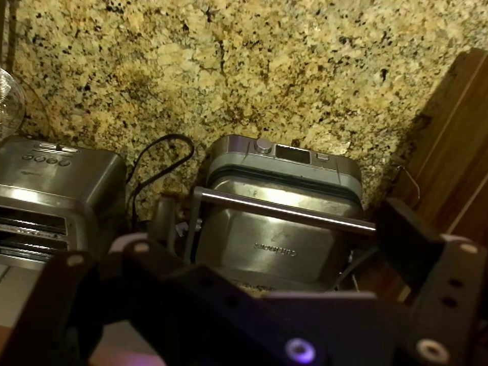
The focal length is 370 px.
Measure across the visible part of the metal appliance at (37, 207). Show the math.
Actual size ≈ 24.2 cm
Edge pixels: (28, 267), (48, 143)
Size in pixels = sqrt((48 - 28)^2 + (267 - 143)^2) = 126 px
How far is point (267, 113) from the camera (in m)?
0.688
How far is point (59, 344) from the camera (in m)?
0.079
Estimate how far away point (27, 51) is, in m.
0.669
